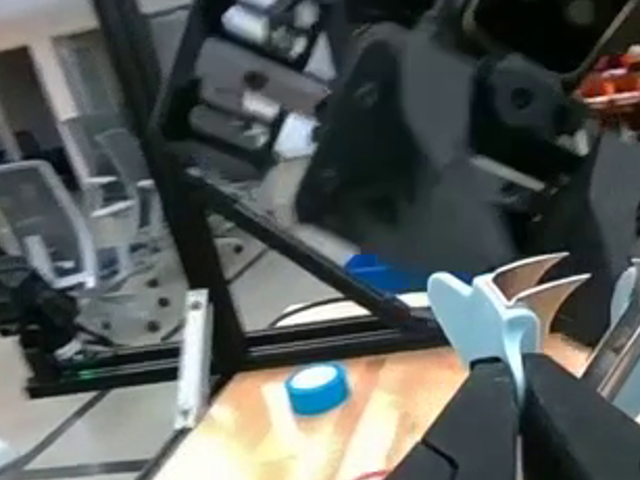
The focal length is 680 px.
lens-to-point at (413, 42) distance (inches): 6.9
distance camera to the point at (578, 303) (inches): 5.9
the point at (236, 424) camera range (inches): 27.4
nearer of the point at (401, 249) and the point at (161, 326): point at (401, 249)
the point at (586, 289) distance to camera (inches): 5.9
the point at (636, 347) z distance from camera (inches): 4.6
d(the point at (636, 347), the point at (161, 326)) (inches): 151.7
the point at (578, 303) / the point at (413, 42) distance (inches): 3.1
